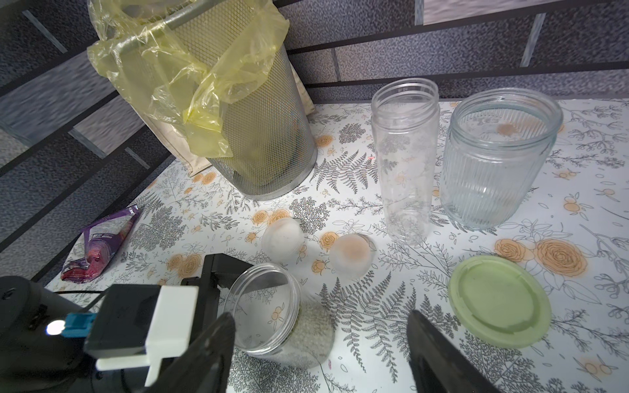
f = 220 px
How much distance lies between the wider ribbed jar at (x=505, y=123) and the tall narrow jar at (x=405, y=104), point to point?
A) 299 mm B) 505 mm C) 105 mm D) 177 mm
C
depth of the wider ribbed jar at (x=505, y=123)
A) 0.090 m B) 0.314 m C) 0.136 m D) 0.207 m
D
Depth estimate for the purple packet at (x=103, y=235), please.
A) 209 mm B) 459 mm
B
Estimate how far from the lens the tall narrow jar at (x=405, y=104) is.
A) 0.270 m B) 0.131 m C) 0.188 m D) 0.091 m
C
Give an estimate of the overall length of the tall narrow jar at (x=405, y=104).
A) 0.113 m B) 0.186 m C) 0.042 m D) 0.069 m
B
